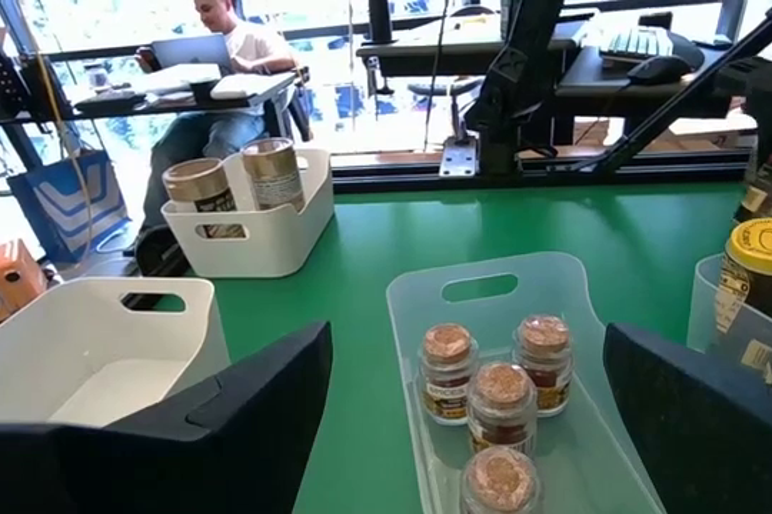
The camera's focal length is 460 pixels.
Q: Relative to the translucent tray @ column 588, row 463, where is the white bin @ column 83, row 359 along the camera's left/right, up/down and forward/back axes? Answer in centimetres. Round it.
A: 38 to the left, 5 up, 9 forward
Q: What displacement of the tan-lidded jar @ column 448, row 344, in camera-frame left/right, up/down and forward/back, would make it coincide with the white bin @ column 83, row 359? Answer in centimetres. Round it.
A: 29 to the left, 3 down, 9 forward
